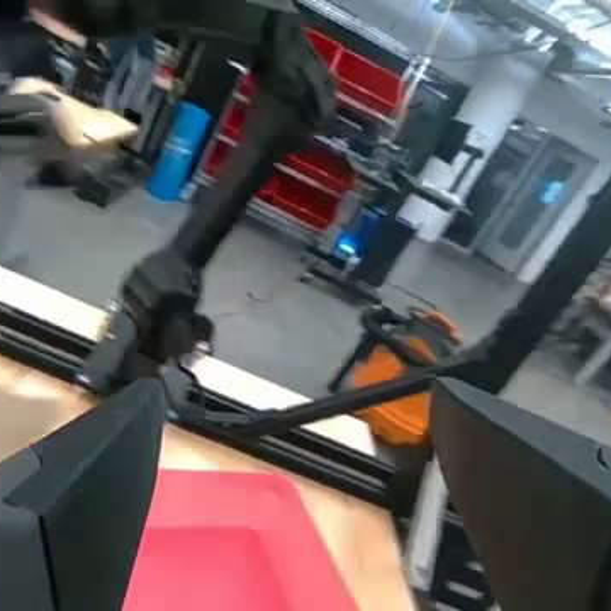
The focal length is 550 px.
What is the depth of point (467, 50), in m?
4.725
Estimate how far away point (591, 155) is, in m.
4.924
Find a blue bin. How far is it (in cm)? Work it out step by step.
Location: (190, 119)
Edges: (160, 197), (196, 107)
Apparent size = √((196 − 160)² + (197 − 107)²) = 97 px
Actual size ≈ 72.4 cm
Depth = focal length × actual size ÷ apparent size = 550 × 72.4 ÷ 97 = 410.5 cm
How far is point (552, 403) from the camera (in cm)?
405.6
